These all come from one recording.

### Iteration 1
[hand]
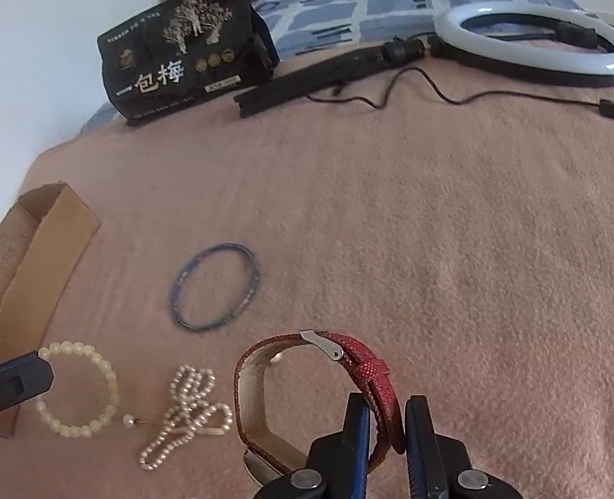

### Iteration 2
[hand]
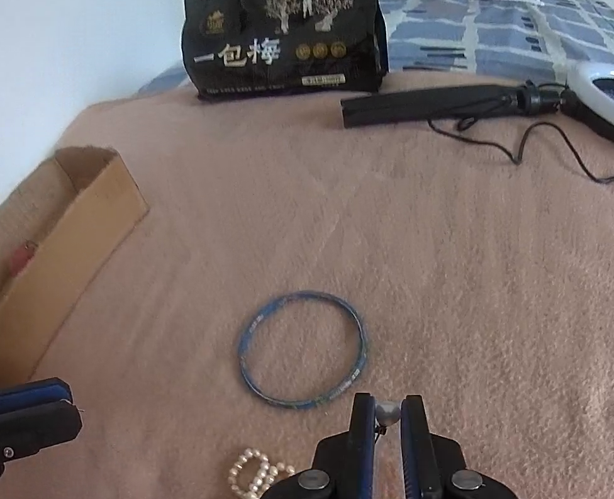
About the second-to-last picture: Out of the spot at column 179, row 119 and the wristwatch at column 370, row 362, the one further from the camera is the spot at column 179, row 119.
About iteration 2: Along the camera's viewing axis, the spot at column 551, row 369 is 15.7 cm out.
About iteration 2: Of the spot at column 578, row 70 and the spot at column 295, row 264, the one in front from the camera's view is the spot at column 295, row 264.
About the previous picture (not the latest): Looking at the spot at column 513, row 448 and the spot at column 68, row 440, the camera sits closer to the spot at column 513, row 448.
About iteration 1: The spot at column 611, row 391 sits 13.8 cm from the camera.
